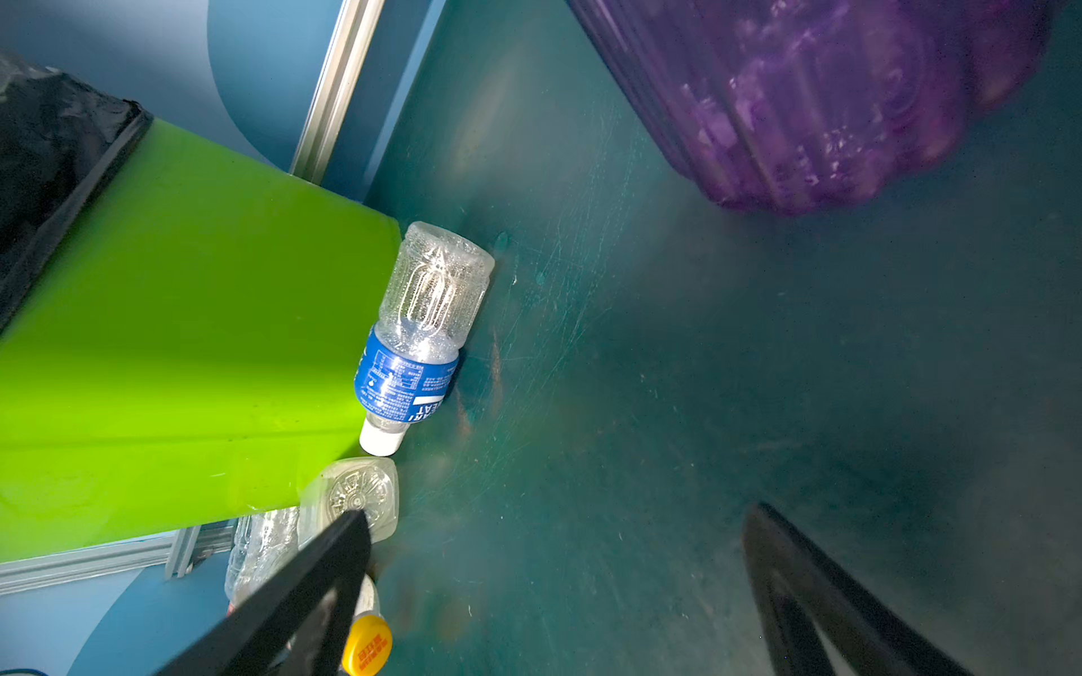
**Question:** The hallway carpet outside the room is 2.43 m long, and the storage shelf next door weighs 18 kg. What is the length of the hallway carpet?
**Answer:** The hallway carpet is 2.43 m long.

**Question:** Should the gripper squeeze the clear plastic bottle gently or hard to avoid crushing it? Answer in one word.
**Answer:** Gently

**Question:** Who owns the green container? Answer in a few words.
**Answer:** Can't tell from the photo.

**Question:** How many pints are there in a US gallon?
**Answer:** There are 8 pints in a US gallon.

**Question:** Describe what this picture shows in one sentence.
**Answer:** A gripper's dark fingers reach over a dark green surface where empty plastic bottles lie beside a bright green container with a black plastic bag, with a shiny purple object at the top right.

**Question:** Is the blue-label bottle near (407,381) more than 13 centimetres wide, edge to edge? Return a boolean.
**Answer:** false

